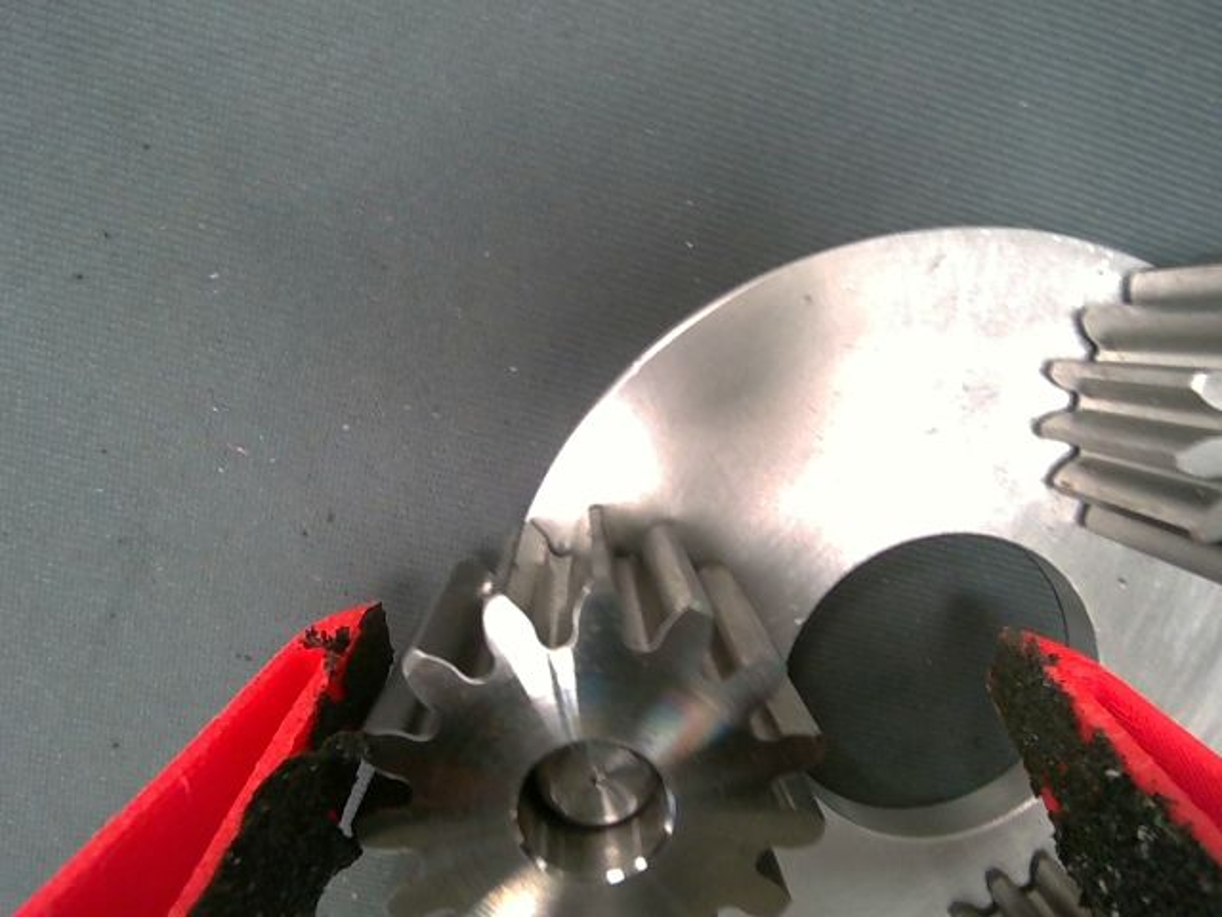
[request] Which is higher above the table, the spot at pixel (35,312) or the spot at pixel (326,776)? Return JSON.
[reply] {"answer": "spot at pixel (326,776)"}
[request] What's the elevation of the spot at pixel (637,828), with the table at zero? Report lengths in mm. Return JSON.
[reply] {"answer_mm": 39}
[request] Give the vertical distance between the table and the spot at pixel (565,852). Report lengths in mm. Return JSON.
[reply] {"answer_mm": 40}
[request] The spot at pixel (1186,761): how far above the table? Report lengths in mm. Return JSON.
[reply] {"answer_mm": 52}
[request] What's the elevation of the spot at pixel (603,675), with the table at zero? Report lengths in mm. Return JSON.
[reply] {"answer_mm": 41}
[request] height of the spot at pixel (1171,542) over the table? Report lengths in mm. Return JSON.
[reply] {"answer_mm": 22}
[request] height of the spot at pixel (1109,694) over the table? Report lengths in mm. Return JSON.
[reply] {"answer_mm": 41}
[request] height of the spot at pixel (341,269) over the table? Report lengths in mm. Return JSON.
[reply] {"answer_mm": 0}
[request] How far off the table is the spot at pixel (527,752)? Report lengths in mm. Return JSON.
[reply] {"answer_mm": 41}
